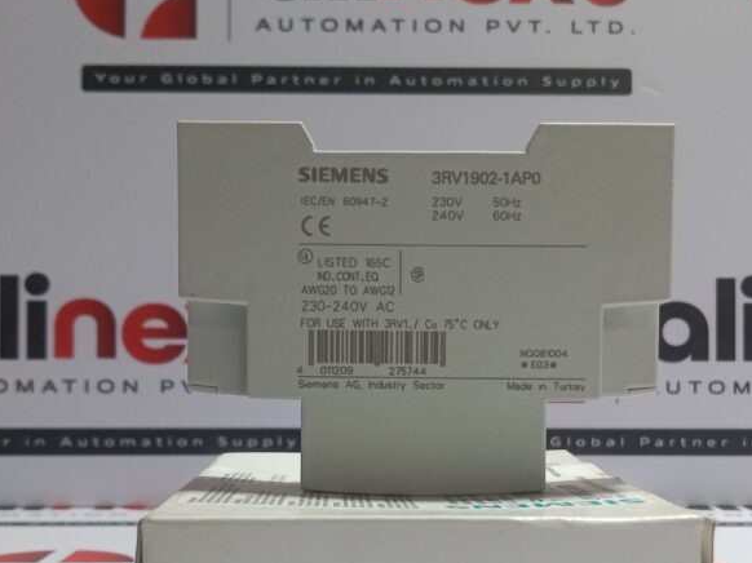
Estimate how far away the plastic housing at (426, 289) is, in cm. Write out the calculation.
Edges: (177, 289), (669, 289)
Real size ≈ 9.4 cm
Apparent size = 669 - 177 = 492 px
Focal length ≈ 1030 px
Distance = focal length * real size / apparent size = 1030 * 9.4 / 492 = 19.7 cm
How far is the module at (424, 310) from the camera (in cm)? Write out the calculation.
Edges: (179, 294), (670, 294)
Real size ≈ 9.4 cm
Apparent size = 670 - 179 = 491 px
Distance = focal length * real size / apparent size = 1030 * 9.4 / 491 = 19.7 cm
